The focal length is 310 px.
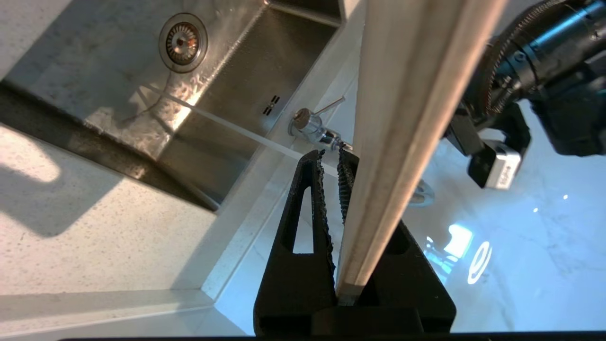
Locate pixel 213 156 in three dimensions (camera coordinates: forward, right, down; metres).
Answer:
(0.654, -0.192, -0.033)

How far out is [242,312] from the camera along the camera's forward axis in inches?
24.40

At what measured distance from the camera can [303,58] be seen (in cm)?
68.1

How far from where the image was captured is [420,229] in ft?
1.940

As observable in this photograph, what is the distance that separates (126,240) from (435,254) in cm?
52.2

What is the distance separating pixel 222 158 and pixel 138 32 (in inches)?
10.71

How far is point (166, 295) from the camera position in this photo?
52.6 cm

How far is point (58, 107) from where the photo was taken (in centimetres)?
45.6

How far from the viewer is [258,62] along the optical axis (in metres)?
0.704

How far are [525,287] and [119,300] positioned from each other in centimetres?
65.7

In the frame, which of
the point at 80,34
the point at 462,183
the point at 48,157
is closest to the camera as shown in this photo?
the point at 48,157

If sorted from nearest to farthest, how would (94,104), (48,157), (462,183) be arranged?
(48,157)
(94,104)
(462,183)

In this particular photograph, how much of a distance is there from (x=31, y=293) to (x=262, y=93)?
0.507 m

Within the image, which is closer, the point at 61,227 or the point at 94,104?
the point at 61,227

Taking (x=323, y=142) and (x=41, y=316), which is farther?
(x=323, y=142)

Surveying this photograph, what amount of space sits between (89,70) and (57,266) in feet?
0.990

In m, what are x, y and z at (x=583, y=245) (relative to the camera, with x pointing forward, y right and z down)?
(0.524, 0.490, 0.129)

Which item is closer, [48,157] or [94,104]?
[48,157]

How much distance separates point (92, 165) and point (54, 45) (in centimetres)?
22.3

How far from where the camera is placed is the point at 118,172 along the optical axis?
36.3 cm

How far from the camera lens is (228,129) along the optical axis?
0.667 meters

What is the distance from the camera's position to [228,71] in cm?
71.4

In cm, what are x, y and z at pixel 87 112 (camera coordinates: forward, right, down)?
(49.9, -35.5, -9.6)
